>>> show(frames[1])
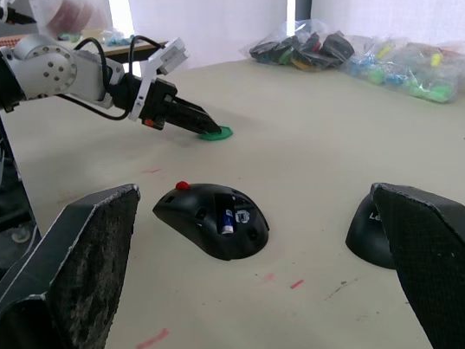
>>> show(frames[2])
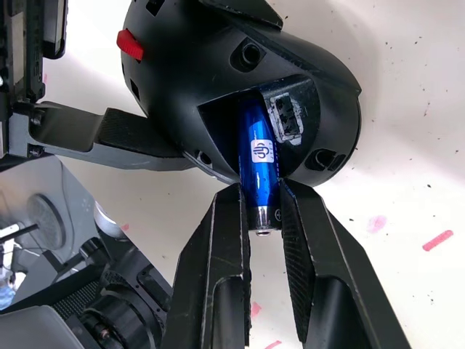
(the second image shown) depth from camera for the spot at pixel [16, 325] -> 24.0 cm
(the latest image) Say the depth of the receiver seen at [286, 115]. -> 9.1 cm
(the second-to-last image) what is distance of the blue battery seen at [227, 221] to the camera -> 26.8 cm
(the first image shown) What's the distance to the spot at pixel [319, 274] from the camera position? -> 23.6 cm
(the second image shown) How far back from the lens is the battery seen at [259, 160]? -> 9.8 cm
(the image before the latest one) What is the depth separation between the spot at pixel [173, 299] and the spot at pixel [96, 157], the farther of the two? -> 19.1 cm
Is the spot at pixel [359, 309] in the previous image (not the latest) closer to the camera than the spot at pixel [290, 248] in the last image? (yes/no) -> no
